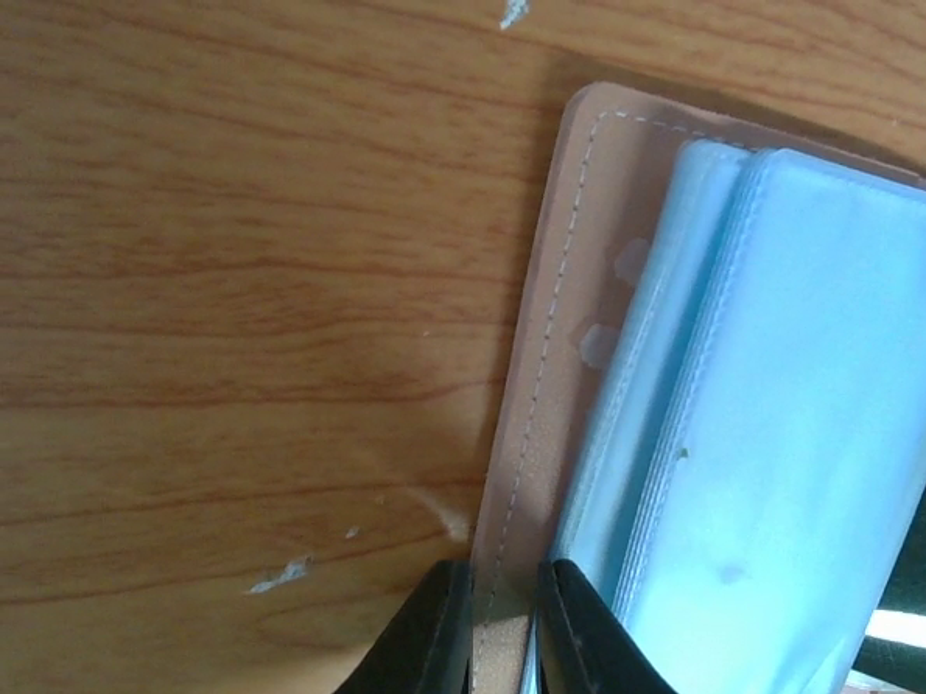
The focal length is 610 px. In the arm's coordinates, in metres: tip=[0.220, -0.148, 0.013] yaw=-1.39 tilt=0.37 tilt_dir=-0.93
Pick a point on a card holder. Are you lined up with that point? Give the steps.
Card holder: pixel (806, 318)
Spot straight below the gripper: (497, 591)
Gap right in the picture ≈ 0.047 m
Gap up in the picture ≈ 0.042 m
Picture right, in the arm's axes = (cos(yaw), sin(yaw)) = (cos(-1.39), sin(-1.39)) = (0.180, -0.984)
Picture up, in the arm's axes = (-sin(yaw), cos(yaw)) = (0.984, 0.180)
Move = gap right * picture right + gap up * picture up = 0.047 * (0.180, -0.984) + 0.042 * (0.984, 0.180) = (0.050, -0.039) m
Target = tip + move = (0.220, -0.148) + (0.050, -0.039) = (0.270, -0.187) m
Distance to move = sqrt(0.050^2 + (-0.039)^2) = 0.063 m
Lined up (within 0.02 m)? 0.063 >= 0.02, so no
